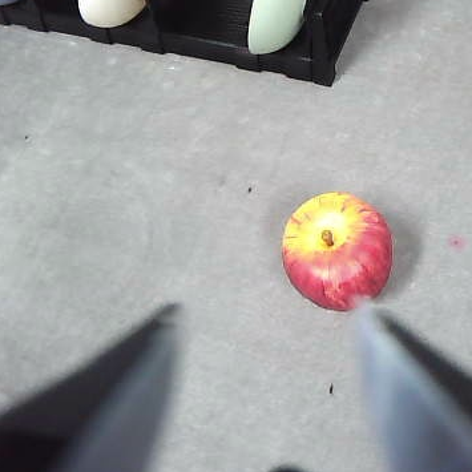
**Question:** Horizontally speaking, is the apple right of the tool tip? (yes/no)
**Answer:** Yes

**Question:** if the hand moves 46 cm straight ahead, does it still fall short of the apple
(yes/no)
**Answer:** No

